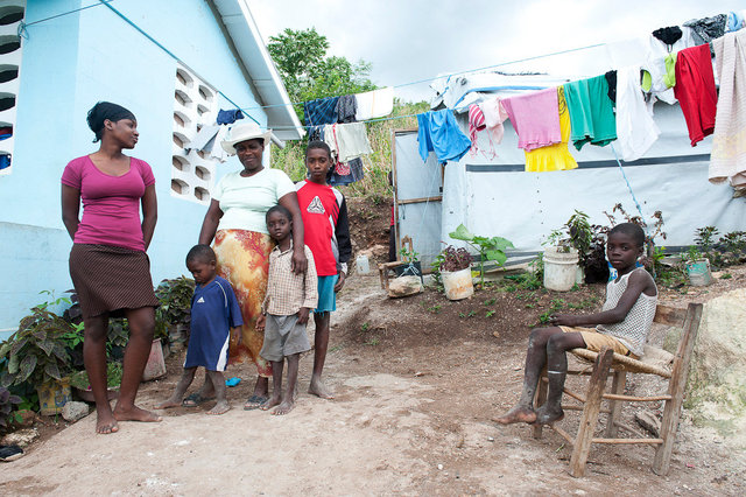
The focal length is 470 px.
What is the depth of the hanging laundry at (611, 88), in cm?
509.4
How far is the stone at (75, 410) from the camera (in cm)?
302.5
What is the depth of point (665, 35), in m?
5.367
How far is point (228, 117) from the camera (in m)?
6.309
